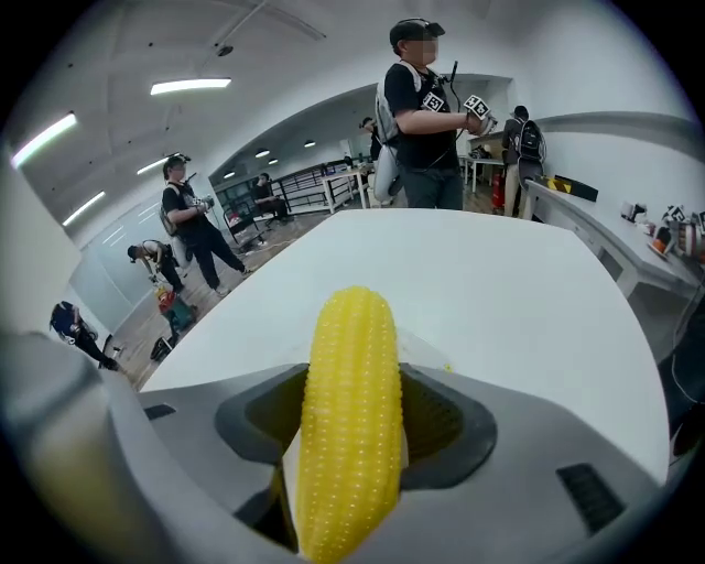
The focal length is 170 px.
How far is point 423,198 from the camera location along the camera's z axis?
80.2 cm

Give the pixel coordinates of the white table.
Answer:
(464, 275)

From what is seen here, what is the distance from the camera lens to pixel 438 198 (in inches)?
32.09

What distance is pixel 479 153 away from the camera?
102.13 inches

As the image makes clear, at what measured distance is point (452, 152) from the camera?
62.8 cm

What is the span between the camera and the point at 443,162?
0.659 meters

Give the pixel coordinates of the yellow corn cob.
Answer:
(350, 419)

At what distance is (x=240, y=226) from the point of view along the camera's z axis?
2.333m

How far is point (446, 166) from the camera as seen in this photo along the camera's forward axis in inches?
26.49

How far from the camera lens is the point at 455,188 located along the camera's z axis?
29.20 inches
